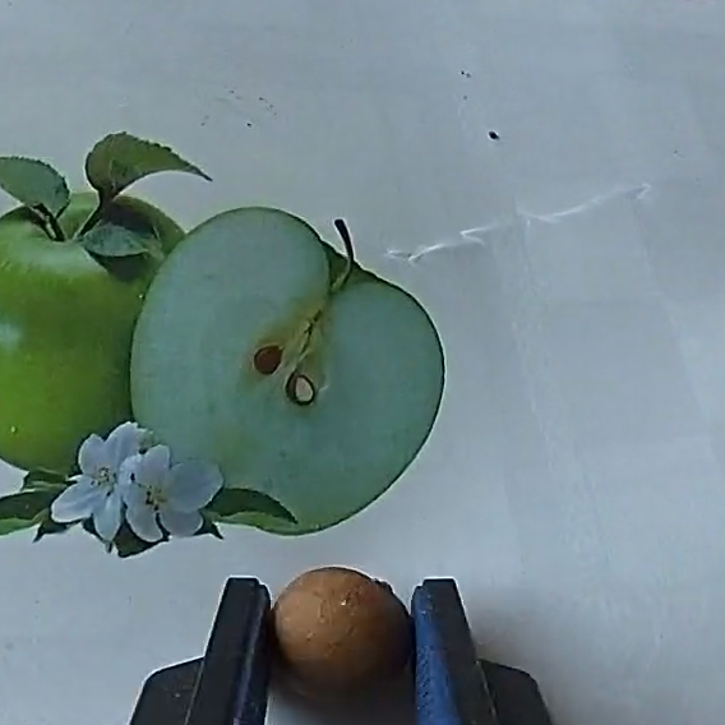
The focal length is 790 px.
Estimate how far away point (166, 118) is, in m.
0.149
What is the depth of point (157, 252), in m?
0.140
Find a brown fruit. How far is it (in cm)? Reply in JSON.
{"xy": [341, 629], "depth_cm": 11.1}
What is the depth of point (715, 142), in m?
0.175
